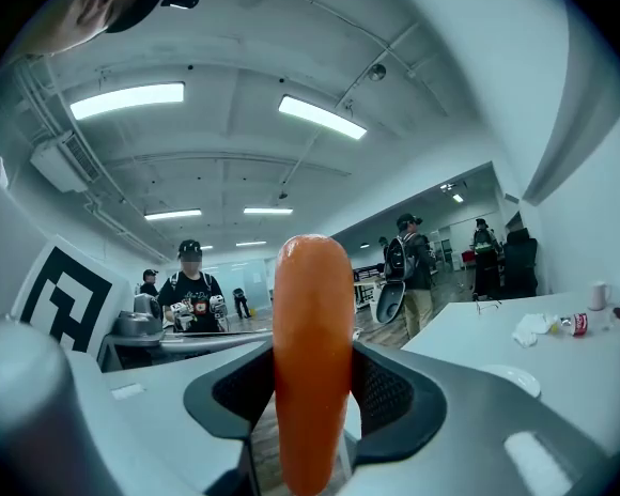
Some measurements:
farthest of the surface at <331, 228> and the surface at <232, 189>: The surface at <331, 228>.
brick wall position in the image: No brick wall in view.
